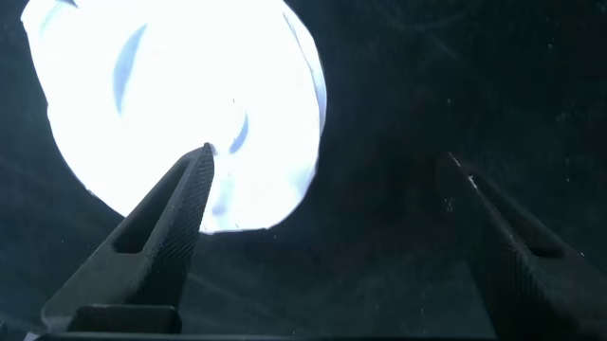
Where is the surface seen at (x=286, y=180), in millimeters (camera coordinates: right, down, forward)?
(-7, 3, 146)

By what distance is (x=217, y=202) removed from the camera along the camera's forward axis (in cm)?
14.9

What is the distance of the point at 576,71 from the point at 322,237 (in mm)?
130

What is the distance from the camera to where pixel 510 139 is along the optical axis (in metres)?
0.13

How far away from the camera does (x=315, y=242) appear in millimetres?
169

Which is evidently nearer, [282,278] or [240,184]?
[240,184]

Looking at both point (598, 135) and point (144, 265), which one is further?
point (598, 135)

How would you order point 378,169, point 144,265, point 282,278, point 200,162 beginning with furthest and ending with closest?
point 282,278, point 378,169, point 200,162, point 144,265

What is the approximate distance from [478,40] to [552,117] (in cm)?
4.8

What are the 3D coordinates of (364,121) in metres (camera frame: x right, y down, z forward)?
(0.027, -0.022, 0.133)

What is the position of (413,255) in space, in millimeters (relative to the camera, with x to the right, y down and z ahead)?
(62, 45, 168)

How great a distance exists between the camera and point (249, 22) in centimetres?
11.9

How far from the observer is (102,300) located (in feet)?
0.22

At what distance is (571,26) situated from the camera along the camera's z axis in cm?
11.1

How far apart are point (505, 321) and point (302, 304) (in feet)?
0.44

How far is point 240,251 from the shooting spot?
0.18 metres

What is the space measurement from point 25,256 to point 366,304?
216mm

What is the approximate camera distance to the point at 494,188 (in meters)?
0.10

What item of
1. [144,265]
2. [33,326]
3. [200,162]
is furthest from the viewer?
[33,326]

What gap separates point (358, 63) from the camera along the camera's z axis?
0.12 meters

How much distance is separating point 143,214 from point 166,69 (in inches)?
2.71

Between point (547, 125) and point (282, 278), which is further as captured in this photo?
point (282, 278)

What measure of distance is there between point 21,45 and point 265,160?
11.0cm
